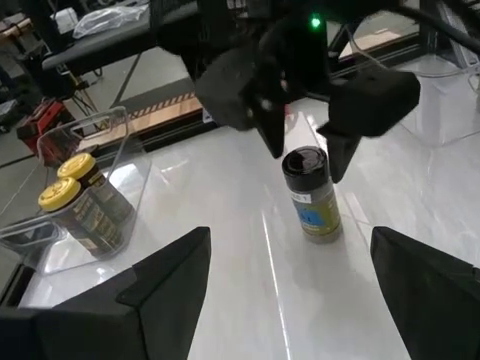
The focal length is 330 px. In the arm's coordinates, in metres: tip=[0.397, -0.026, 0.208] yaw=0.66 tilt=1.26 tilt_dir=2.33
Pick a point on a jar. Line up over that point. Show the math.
Jar: at (312, 195)
Going straight down, the gripper lands: below the picture
Error right in the picture ≈ 0.001 m
Error up in the picture ≈ 0.155 m
Picture right, in the arm's axes = (cos(yaw), sin(yaw)) = (cos(0.66), sin(0.66)) = (0.790, 0.613)
Picture up, in the arm's axes = (-sin(yaw), cos(yaw)) = (-0.613, 0.790)
Move = error right × picture right + error up × picture up = 0.001 × (0.790, 0.613) + 0.155 × (-0.613, 0.790) = (-0.094, 0.123) m
Goal = tip + move = (0.397, -0.026) + (-0.094, 0.123) = (0.303, 0.097) m
Distance to move = √((-0.094)² + 0.123²) = 0.155 m
Lined up to begin with (within 0.02 m)? 0.155 ≥ 0.02, so no
